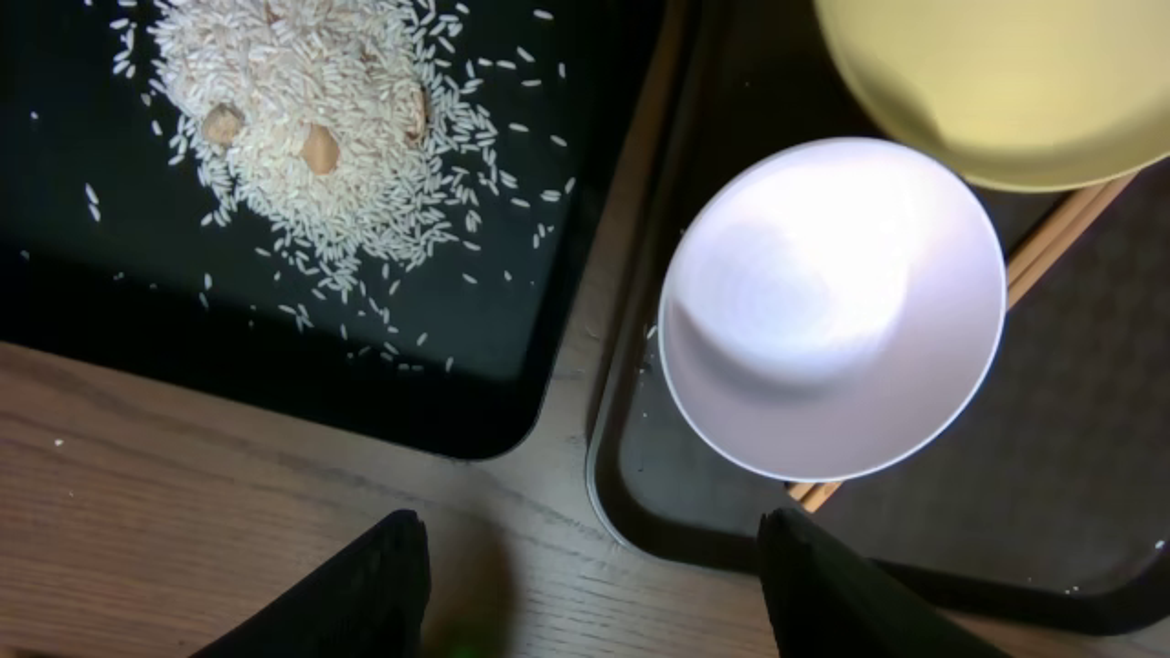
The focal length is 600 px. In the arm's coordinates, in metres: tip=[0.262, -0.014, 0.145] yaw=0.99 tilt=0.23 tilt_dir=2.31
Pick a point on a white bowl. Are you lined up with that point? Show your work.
White bowl: pixel (834, 302)
Going straight down, the gripper lands at: (567, 329)
Gap right in the image ≈ 0.109 m
Gap up in the image ≈ 0.011 m
Image right, in the arm's axes = (cos(yaw), sin(yaw)) = (cos(0.99), sin(0.99)) = (0.549, 0.836)
Image up, in the arm's axes = (-sin(yaw), cos(yaw)) = (-0.836, 0.549)
Move = gap right × image right + gap up × image up = 0.109 × (0.549, 0.836) + 0.011 × (-0.836, 0.549) = (0.051, 0.097) m
New position = tip + move = (0.262, -0.014) + (0.051, 0.097) = (0.313, 0.083) m
Distance to move = √(0.051² + 0.097²) = 0.110 m
Lined up (within 0.02 m)? 0.110 ≥ 0.02, so no
